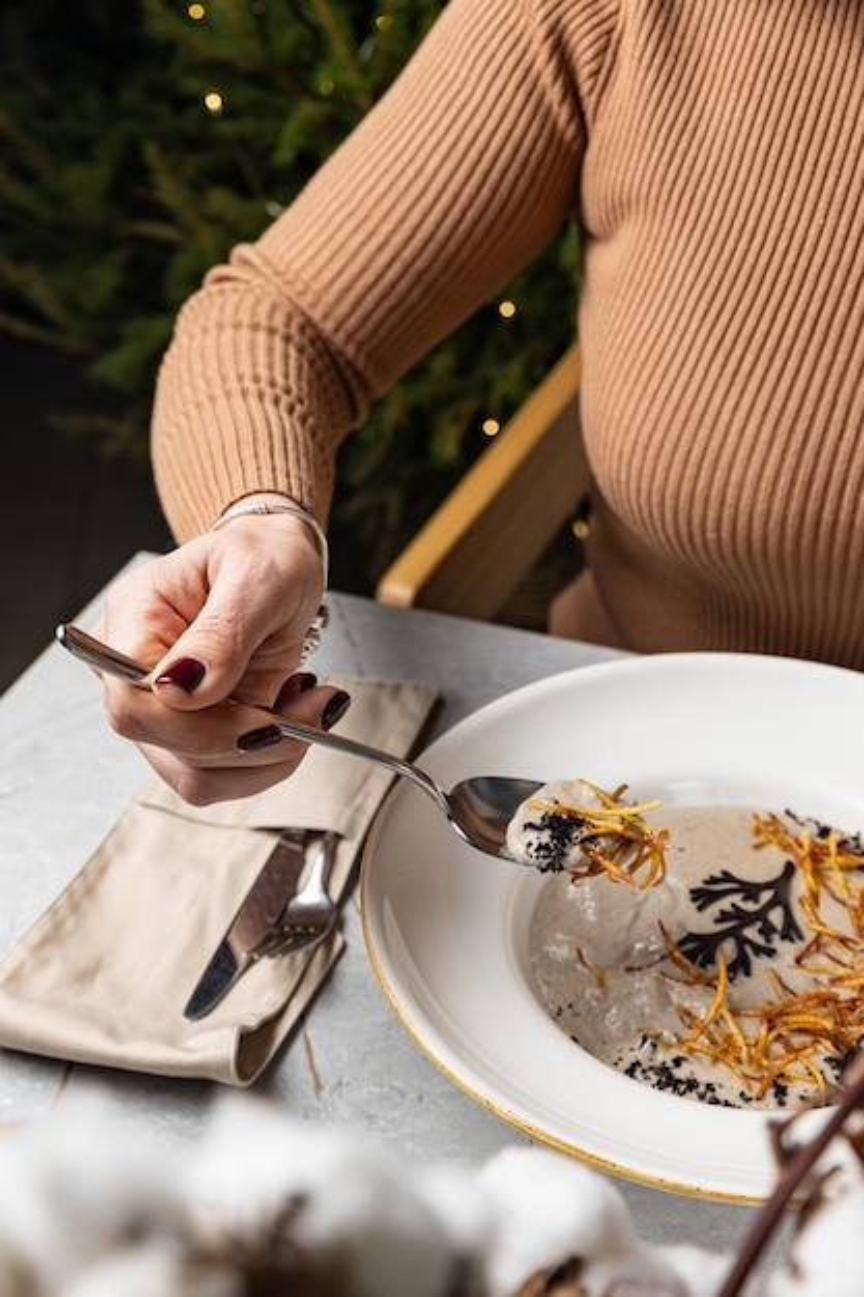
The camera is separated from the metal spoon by 799 mm.
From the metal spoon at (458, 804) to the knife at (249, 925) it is 87 mm.
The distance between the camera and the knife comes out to 789 mm.
